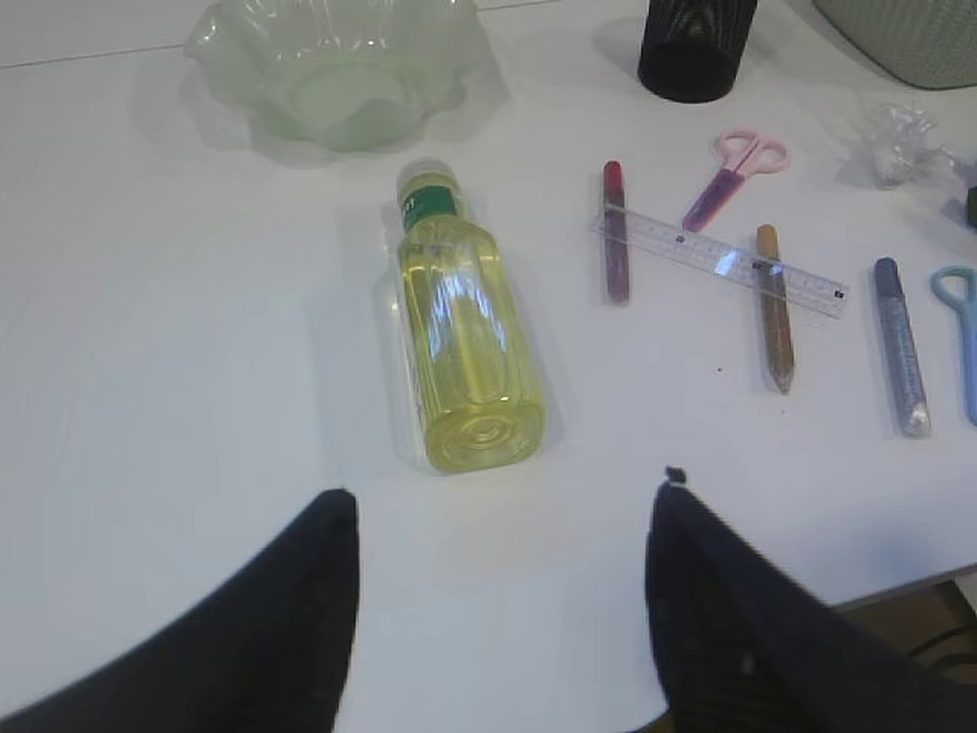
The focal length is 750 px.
Query: What distance lies between the bottle near 480,393 and the tips of the gripper? (Unit: centimeters) A rough figure will do. Number only.
Result: 24
